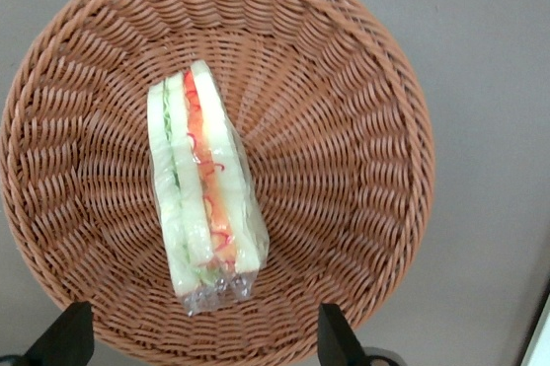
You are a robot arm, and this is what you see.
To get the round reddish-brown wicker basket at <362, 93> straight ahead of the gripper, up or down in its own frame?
up
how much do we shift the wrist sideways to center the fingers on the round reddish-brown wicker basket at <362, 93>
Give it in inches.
right: 4
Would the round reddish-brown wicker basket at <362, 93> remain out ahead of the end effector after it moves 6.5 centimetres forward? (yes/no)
Yes.
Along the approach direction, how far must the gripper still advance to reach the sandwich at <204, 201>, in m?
0.05
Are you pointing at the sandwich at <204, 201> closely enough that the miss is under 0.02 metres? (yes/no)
No.
